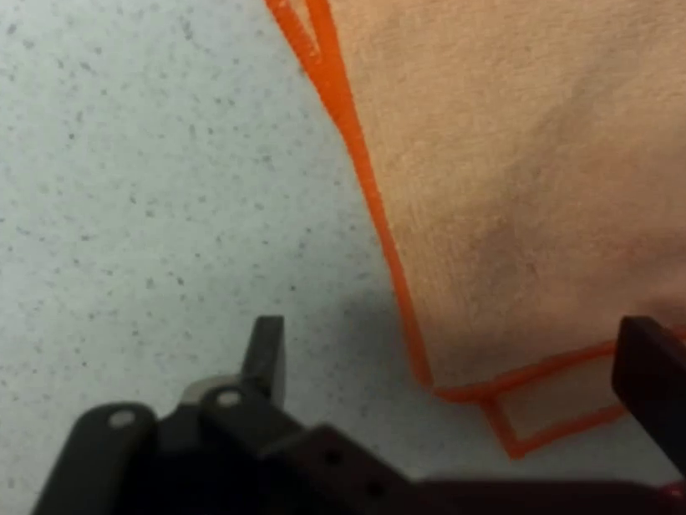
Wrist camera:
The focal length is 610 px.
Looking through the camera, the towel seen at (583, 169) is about 7.1 inches away.
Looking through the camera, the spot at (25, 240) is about 7.5 inches away.
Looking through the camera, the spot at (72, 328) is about 7.9 inches away.
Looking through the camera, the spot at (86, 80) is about 6.9 inches away.
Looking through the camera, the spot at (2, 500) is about 8.8 inches away.
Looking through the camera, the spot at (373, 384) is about 8.0 inches away.
